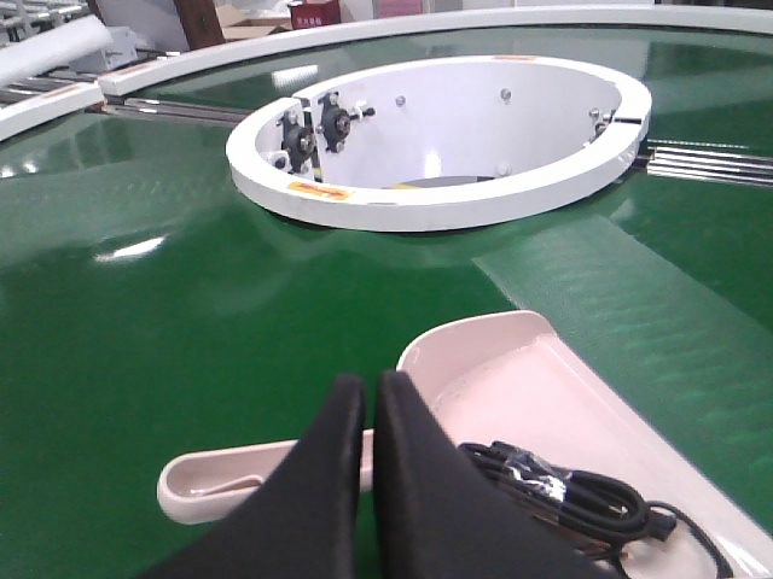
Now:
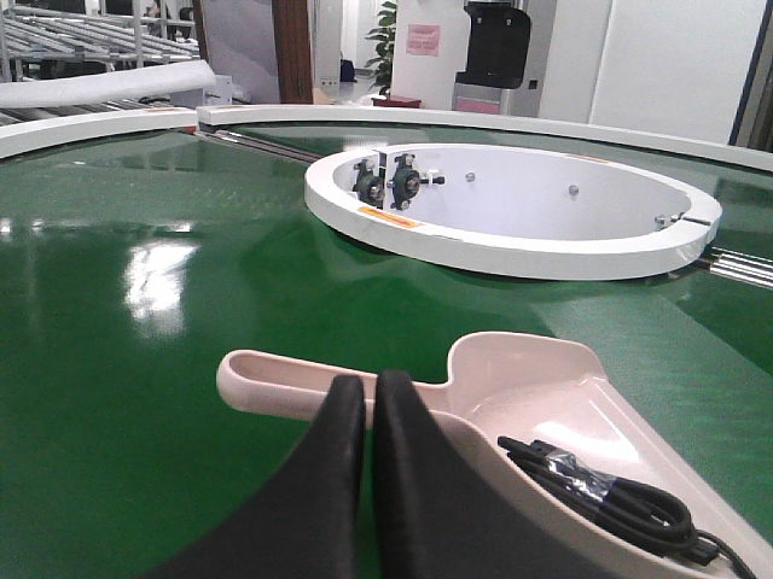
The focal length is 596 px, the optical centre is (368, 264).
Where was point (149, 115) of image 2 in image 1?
[48, 102]
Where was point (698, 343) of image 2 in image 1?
[641, 267]
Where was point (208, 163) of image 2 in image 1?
[124, 147]
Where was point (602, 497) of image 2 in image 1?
[562, 497]
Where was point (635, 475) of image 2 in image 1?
[594, 447]
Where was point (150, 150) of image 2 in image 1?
[60, 142]
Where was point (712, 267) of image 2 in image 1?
[648, 166]
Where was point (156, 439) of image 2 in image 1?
[125, 519]
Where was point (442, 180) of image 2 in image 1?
[372, 111]
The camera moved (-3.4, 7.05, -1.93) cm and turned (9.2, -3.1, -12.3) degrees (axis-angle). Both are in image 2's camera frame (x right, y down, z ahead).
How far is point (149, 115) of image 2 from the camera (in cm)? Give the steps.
Match in image 1: (48, 102)
Lens distortion: small
Corrected for the turn = (48, 102) rotated by (-9.2, 3.1, 12.3) degrees = (128, 147)
Parallax in y = 147 - 115 = 32 px
Pixels from centre = 147 - 264 = -117 px
Depth = (focal length * move down - pixels from centre * move ahead) / parallax = (596 * 7.05 - (-117) * (-1.93)) / 32 = (4201.8 - 225.81) / 32 = 3975.99 / 32 = 124.2 cm
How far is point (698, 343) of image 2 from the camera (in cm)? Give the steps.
Match in image 1: (641, 267)
Lens distortion: small
Corrected for the turn = (641, 267) rotated by (-9.2, 3.1, 12.3) degrees = (670, 429)
Parallax in y = 429 - 343 = 86 px
Pixels from centre = 429 - 264 = 165 px
Depth = (focal length * move down - pixels from centre * move ahead) / parallax = (596 * 7.05 - 165 * (-1.93)) / 86 = (4201.8 - (-318.45)) / 86 = 4520.25 / 86 = 52.6 cm
